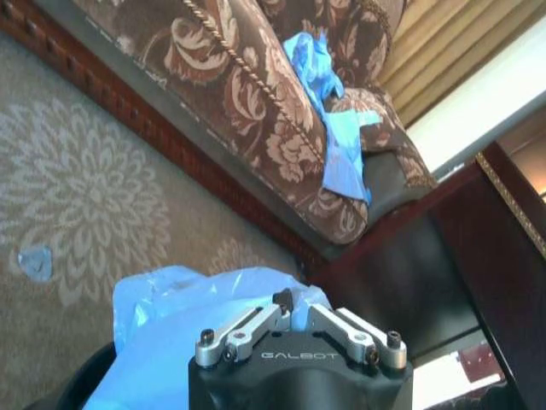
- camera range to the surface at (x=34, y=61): 70 centimeters
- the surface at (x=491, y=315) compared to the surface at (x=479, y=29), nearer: The surface at (x=491, y=315)
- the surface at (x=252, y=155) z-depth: 81 centimeters
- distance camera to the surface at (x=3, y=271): 50 centimeters
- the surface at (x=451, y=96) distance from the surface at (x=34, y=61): 317 centimeters
